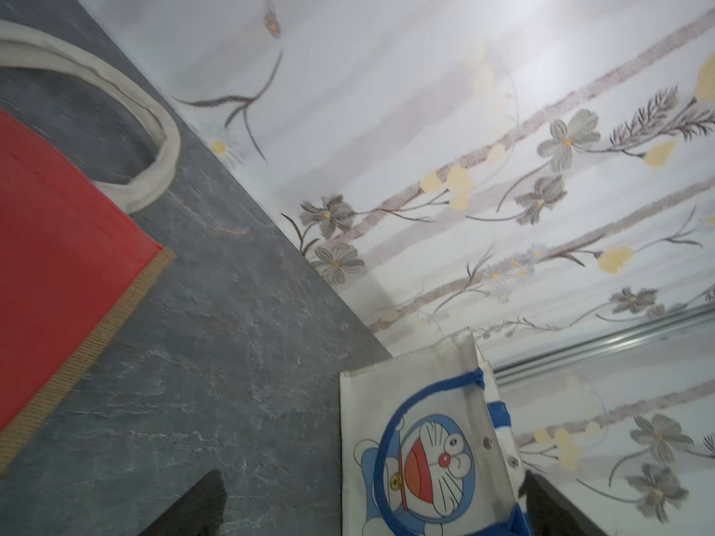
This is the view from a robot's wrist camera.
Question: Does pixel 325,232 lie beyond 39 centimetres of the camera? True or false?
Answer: True

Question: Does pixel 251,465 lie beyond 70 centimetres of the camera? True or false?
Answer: False

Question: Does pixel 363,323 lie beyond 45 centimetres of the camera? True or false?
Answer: True

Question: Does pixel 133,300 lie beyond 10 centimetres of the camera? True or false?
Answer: True

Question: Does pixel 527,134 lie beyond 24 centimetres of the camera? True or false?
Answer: True

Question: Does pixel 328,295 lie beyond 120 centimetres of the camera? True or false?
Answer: False

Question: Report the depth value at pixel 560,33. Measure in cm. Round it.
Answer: ~39 centimetres

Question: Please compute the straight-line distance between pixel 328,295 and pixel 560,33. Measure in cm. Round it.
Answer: ~53 centimetres

